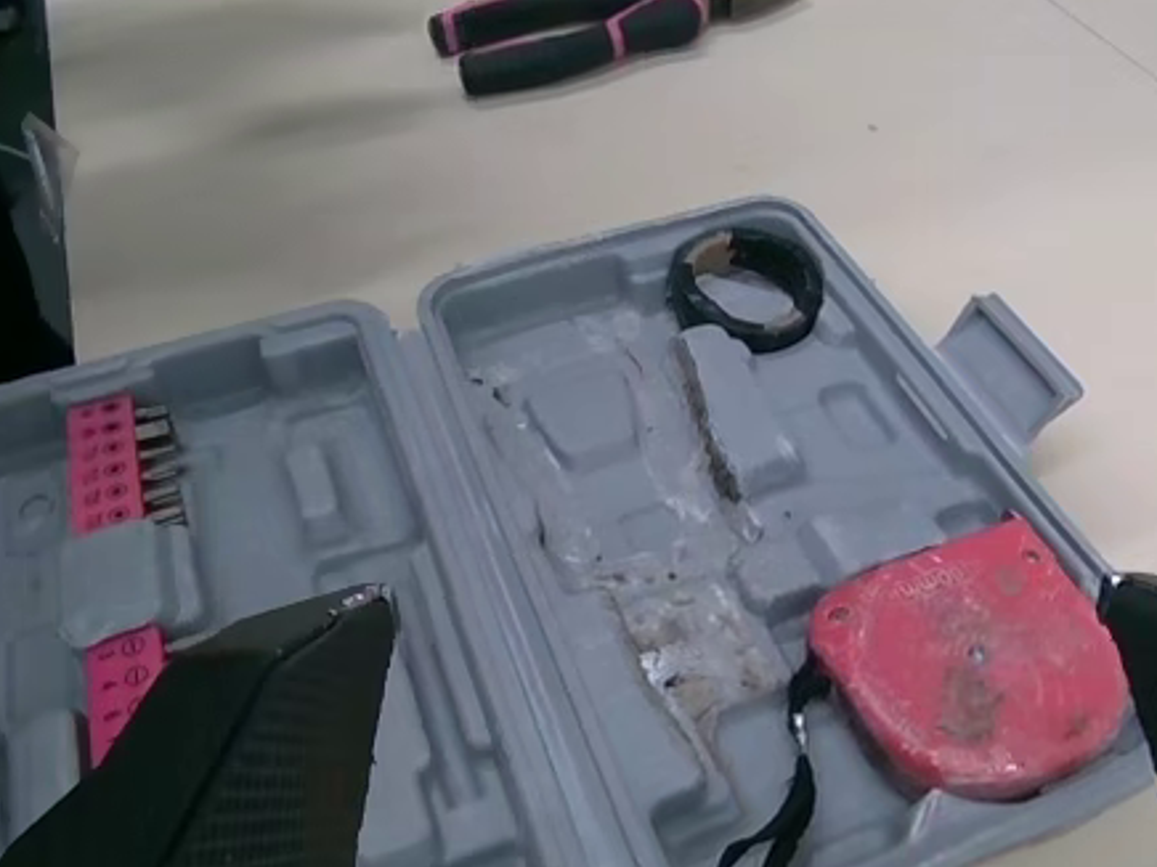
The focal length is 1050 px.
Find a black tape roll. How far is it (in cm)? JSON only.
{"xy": [760, 253], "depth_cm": 31.4}
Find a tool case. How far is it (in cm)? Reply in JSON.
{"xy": [505, 460], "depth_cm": 26.8}
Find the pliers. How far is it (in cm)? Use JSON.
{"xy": [654, 9], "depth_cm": 41.1}
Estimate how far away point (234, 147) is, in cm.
38.2
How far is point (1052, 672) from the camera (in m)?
0.21
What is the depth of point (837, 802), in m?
0.21
